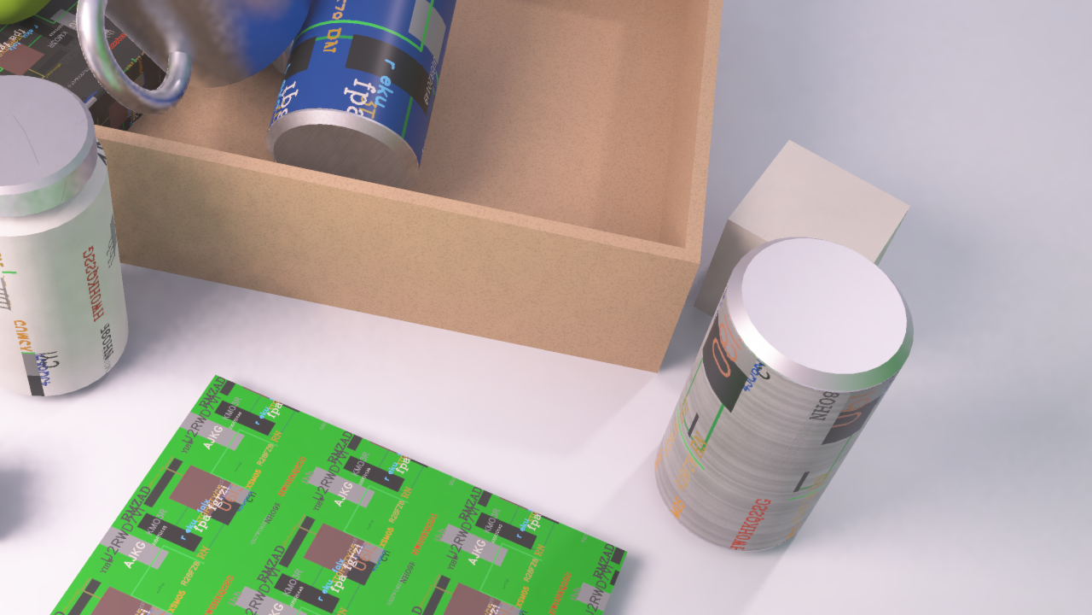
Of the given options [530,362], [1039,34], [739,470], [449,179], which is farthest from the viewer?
[1039,34]

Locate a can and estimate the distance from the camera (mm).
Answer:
(780,390), 463 mm

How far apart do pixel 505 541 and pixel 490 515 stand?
0.01 meters

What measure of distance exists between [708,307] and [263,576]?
23.1 cm

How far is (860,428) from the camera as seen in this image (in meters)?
0.49

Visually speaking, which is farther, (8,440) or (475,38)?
(475,38)

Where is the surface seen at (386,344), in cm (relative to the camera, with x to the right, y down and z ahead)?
(-6.7, 1.6, 58.4)

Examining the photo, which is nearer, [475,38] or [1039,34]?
[475,38]

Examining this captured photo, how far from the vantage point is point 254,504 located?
52.0 cm

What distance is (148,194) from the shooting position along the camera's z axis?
55.1 centimetres

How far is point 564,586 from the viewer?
1.704 feet

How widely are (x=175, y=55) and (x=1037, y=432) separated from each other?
1.322 ft

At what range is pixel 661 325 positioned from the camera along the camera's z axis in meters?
0.57

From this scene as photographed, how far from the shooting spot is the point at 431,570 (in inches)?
20.26

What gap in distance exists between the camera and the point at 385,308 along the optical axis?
588 mm

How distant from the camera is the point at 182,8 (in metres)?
0.55

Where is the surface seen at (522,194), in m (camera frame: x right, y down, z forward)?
(-0.011, -0.052, 0.644)

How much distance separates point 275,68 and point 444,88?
3.22 inches
